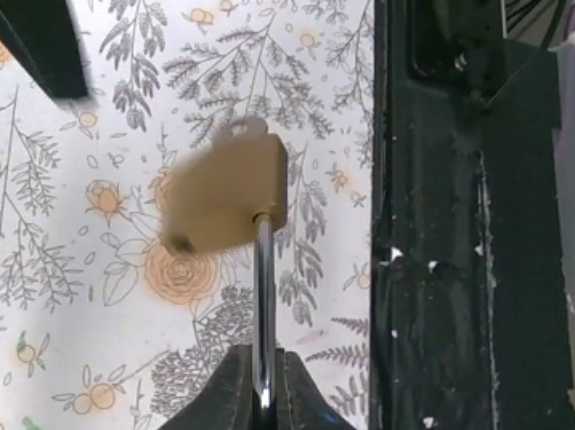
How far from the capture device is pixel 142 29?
0.381m

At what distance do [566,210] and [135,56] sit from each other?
11.40 inches

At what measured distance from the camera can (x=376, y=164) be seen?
39.4 centimetres

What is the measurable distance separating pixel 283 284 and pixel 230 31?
0.533 feet

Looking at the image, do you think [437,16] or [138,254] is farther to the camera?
[437,16]

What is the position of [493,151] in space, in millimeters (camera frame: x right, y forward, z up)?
(135, 421, 41)

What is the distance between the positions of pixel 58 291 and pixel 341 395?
156 mm

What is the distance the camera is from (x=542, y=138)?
43.7cm

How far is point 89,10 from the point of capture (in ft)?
1.235

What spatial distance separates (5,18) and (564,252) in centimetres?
37.1

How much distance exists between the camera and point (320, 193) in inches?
14.68

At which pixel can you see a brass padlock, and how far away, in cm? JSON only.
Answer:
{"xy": [228, 193], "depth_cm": 14.5}

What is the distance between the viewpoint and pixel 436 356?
14.07 inches

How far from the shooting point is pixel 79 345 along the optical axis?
0.995 feet

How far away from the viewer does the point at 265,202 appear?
0.463ft

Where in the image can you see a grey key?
(244, 130)

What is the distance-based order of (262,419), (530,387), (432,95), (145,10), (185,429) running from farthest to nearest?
1. (432,95)
2. (145,10)
3. (530,387)
4. (262,419)
5. (185,429)

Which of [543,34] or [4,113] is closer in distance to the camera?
[4,113]

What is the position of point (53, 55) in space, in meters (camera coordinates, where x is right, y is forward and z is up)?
(-0.049, 0.136, 0.034)
